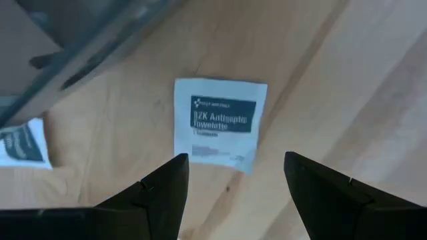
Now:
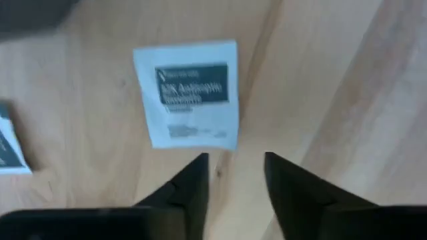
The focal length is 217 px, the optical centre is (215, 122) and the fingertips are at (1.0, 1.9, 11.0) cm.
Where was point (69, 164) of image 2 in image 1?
[90, 164]
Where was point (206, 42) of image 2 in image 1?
[241, 80]
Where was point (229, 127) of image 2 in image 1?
[247, 153]
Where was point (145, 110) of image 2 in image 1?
[174, 129]
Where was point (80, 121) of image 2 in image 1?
[110, 130]
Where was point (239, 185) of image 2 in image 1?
[245, 200]
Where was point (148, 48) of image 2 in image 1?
[189, 79]
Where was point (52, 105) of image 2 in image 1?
[86, 113]
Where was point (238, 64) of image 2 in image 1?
[265, 103]
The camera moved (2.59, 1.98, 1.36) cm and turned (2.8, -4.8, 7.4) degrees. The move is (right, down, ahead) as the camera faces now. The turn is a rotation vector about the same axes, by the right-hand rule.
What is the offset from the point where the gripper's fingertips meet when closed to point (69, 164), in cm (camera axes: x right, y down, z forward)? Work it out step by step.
In image 1: (90, 164)
Lens distortion: small
Without the rotation = (90, 164) rotated by (-2.8, 4.8, -7.4) degrees = (119, 187)
Disparity in x = 119 − 69 = 50 px
Pixels from centre = 119 − 215 = -96 px
Depth = (focal length × move right − pixels from centre × move ahead) / disparity = (217 × 2.59 − (-96) × 1.36) / 50 = (562.03 − (-130.56)) / 50 = 692.59 / 50 = 13.9 cm
Right of the camera = (x − centre x) × depth / focal length = (69 − 215) × 13.9 / 217 = -9.4 cm
Down from the camera = (y − centre y) × depth / focal length = (164 − 122) × 13.9 / 217 = 2.7 cm
From the fingertips = (right, down, depth) − fingertips = (-9.4, 2.7, 13.9) − (1.0, 1.9, 11.0) = (-10.4, 0.8, 2.9) cm
Between the fingers? no
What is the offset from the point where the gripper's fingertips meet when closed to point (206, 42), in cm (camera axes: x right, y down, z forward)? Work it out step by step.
In image 1: (241, 80)
Lens distortion: small
Without the rotation = (241, 80) rotated by (-2.8, 4.8, -7.4) degrees = (254, 86)
Disparity in x = 254 − 206 = 48 px
Pixels from centre = 254 − 215 = 39 px
Depth = (focal length × move right − pixels from centre × move ahead) / disparity = (217 × 2.59 − 39 × 1.36) / 48 = (562.03 − 53.04) / 48 = 508.99 / 48 = 10.6 cm
Right of the camera = (x − centre x) × depth / focal length = (206 − 215) × 10.6 / 217 = -0.4 cm
Down from the camera = (y − centre y) × depth / focal length = (42 − 122) × 10.6 / 217 = -3.9 cm
From the fingertips = (right, down, depth) − fingertips = (-0.4, -3.9, 10.6) − (1.0, 1.9, 11.0) = (-1.4, -5.8, -0.4) cm
Between the fingers? no
